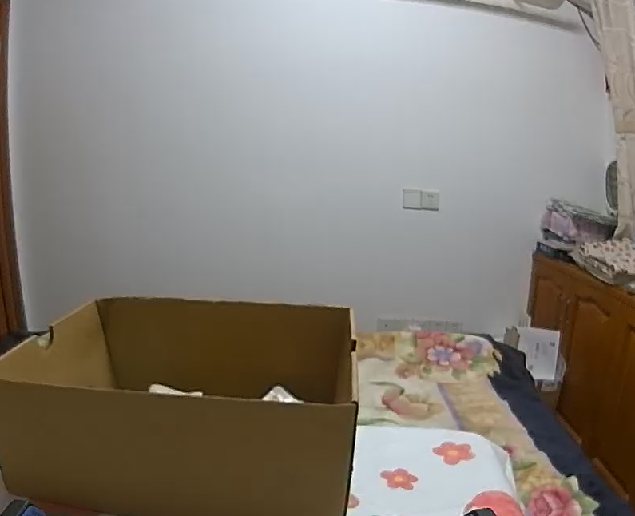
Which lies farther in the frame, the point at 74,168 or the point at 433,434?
the point at 74,168

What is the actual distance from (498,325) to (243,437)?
222.2 cm

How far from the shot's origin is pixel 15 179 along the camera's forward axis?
2113 millimetres

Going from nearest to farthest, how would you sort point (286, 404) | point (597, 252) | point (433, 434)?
1. point (286, 404)
2. point (433, 434)
3. point (597, 252)

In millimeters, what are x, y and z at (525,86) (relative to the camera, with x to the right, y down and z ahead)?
(990, -851, 2108)

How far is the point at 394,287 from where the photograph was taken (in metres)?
2.270

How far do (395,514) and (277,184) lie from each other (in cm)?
190.0

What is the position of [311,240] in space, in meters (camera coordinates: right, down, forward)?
(-0.028, -0.078, 2.224)

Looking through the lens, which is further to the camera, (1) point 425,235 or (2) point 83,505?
(1) point 425,235

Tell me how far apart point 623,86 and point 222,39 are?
1744 millimetres

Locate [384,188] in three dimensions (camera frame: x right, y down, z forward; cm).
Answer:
(30.1, -31.4, 218.8)

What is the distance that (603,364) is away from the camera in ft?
5.118

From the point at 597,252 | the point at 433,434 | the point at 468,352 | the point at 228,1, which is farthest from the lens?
the point at 228,1

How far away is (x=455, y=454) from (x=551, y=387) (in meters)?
1.678

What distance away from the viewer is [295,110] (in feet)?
6.945

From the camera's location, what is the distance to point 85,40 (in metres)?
2.015

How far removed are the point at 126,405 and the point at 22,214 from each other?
2.293m

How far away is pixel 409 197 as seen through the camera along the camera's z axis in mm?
2197

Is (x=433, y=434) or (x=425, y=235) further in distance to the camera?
(x=425, y=235)

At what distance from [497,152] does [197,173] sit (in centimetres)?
136.5

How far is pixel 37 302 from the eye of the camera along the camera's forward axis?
2.230 metres

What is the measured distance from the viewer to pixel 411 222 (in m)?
2.218

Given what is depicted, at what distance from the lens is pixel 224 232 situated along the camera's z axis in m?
2.202
